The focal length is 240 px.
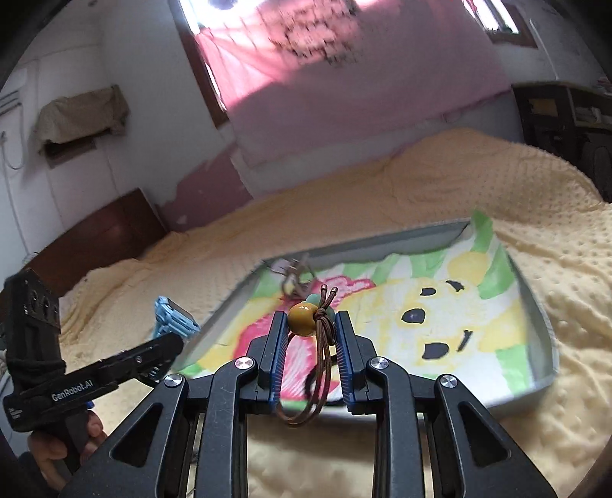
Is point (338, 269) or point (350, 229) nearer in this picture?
point (338, 269)

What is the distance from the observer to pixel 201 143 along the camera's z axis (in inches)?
45.29

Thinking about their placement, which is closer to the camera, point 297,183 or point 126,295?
point 126,295

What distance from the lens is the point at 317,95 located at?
849 millimetres

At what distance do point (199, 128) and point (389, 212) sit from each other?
1167 millimetres

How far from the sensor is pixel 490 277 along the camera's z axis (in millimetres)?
183

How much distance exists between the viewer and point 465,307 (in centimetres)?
17.9

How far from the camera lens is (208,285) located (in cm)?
46.1

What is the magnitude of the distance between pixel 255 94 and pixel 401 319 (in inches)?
45.65

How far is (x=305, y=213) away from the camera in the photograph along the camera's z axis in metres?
0.832

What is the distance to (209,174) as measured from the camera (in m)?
1.251

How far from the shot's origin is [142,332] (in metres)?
0.401

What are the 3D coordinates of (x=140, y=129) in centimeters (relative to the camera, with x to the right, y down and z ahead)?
(-120.2, -92.2, 117.7)

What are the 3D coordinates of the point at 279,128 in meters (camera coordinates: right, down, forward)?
(-0.135, -0.610, 0.984)

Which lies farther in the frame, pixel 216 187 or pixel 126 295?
pixel 216 187

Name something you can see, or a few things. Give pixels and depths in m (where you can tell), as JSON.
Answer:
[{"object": "mustard bead", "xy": [302, 317], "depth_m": 0.121}, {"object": "brown cord bracelet", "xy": [323, 345]}]

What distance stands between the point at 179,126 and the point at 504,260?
1.584m

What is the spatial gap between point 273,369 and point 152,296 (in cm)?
66.3
